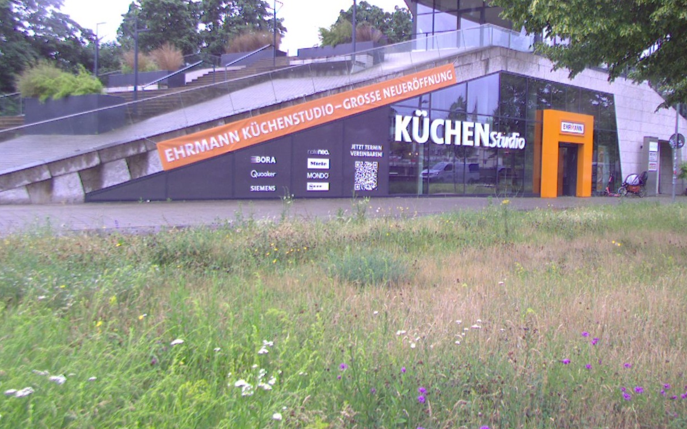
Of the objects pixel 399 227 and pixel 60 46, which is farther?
pixel 60 46

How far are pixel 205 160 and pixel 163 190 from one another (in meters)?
1.47

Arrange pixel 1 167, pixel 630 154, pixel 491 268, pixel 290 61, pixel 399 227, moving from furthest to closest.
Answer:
pixel 630 154, pixel 290 61, pixel 1 167, pixel 399 227, pixel 491 268

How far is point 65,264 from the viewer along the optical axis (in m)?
5.15

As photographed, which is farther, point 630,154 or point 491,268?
point 630,154

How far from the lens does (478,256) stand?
778 centimetres

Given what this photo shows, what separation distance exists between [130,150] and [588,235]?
12123 millimetres

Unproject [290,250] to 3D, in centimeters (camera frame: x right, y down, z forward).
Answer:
(-67, 43, 734)

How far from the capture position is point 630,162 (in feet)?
103

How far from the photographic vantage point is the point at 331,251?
786 cm

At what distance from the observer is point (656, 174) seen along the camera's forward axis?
3187 centimetres

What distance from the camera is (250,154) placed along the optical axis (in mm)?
18026

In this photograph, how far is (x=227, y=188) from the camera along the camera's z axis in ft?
58.1

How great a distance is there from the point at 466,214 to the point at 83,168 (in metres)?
10.0

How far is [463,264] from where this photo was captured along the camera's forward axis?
7.10 metres

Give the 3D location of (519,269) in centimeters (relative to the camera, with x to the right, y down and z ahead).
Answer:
(221, 66, 704)

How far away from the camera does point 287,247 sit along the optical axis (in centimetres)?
760

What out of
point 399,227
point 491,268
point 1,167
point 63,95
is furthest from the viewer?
point 63,95

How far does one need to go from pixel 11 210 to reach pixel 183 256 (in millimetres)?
8922

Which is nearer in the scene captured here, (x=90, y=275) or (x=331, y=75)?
(x=90, y=275)

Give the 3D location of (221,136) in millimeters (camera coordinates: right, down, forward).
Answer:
(-3667, -2272, 17429)

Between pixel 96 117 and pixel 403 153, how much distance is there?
63.2m

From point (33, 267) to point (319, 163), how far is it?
1428cm
